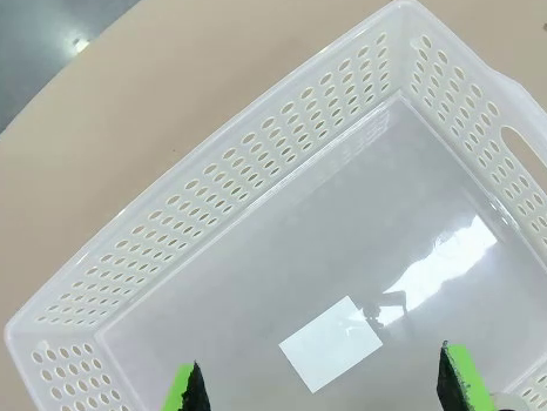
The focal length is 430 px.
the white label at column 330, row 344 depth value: 24.0 centimetres
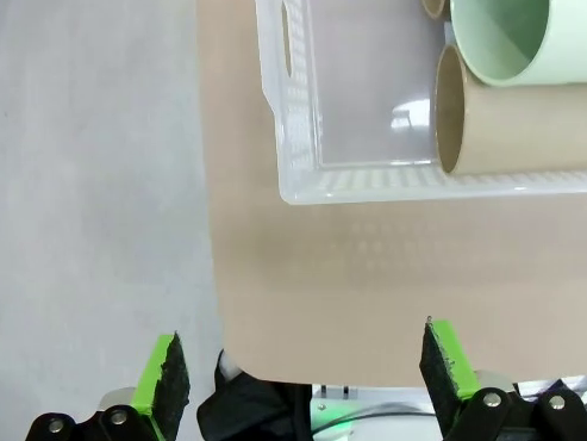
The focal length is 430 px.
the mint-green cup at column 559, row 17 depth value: 14.3 centimetres
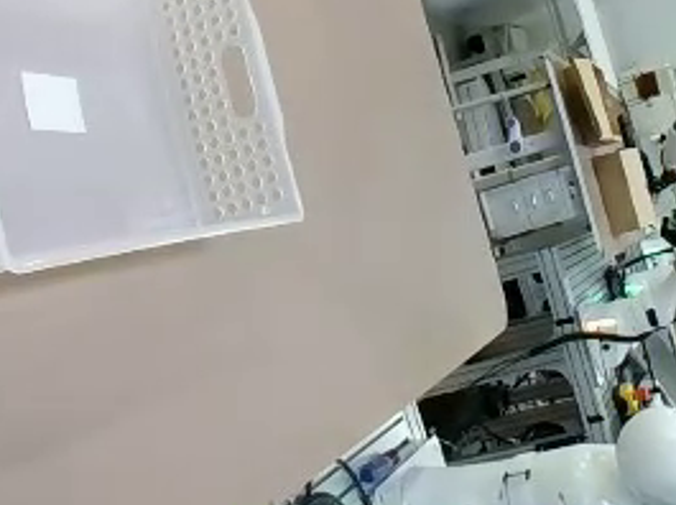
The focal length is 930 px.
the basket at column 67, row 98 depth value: 65.4 centimetres
